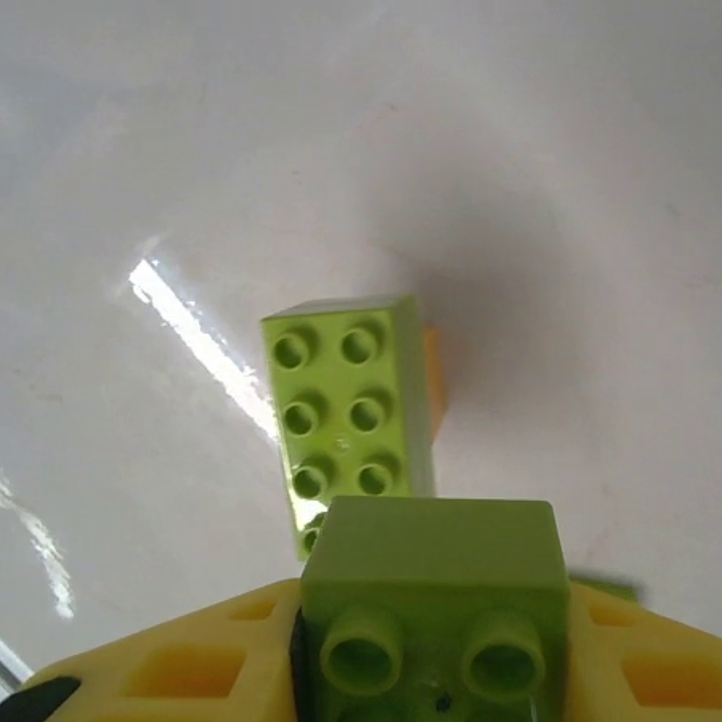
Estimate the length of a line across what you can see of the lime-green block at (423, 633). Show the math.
Real span ≈ 3.1 cm
Opposite edges: (308, 633), (565, 633)
Span in pixels = 565 − 308 = 257 px
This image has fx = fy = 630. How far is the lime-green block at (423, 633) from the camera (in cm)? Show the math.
Depth = focal length × real span ÷ span in pixels = 630 × 3.1 ÷ 257 = 7.6 cm
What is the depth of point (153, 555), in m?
0.260
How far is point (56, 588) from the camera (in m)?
0.271
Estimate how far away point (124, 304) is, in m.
0.234
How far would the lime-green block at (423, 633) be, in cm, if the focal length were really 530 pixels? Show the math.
Depth = focal length × real span ÷ span in pixels = 530 × 3.1 ÷ 257 = 6.4 cm
